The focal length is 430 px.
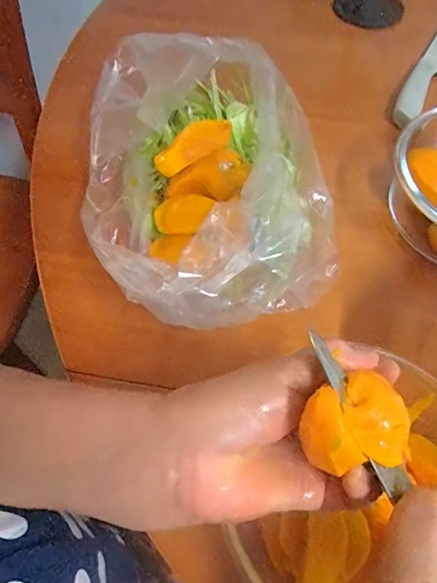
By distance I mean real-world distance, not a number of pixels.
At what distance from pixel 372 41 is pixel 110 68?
0.439 metres

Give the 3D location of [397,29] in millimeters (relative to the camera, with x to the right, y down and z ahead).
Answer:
(261, -382, 629)

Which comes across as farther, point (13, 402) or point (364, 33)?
point (364, 33)

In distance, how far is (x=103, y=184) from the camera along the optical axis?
414mm

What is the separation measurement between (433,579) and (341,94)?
68.5cm

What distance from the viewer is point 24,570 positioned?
20.8 cm

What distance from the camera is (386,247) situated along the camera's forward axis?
434 millimetres

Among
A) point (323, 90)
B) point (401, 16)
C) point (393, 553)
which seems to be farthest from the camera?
point (323, 90)

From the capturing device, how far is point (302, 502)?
8.28 inches

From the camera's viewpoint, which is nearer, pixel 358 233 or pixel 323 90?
pixel 358 233

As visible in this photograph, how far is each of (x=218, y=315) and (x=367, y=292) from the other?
0.155 m

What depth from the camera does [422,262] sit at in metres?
0.428

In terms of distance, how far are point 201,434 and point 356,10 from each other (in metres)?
0.701

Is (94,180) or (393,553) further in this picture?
(94,180)

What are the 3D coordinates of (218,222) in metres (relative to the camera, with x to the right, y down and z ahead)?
(0.000, -0.050, 0.310)

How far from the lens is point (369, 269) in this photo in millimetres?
417

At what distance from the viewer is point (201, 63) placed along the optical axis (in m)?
0.386

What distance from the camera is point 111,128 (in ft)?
1.322

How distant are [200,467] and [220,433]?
0.054 feet

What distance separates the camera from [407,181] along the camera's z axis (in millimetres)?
381

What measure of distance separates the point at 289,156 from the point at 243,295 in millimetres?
176

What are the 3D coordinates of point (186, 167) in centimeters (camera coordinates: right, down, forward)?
(-2.8, -11.1, 38.7)

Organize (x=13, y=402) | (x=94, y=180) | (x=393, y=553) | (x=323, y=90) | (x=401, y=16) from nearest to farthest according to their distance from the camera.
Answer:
(x=393, y=553)
(x=13, y=402)
(x=94, y=180)
(x=401, y=16)
(x=323, y=90)
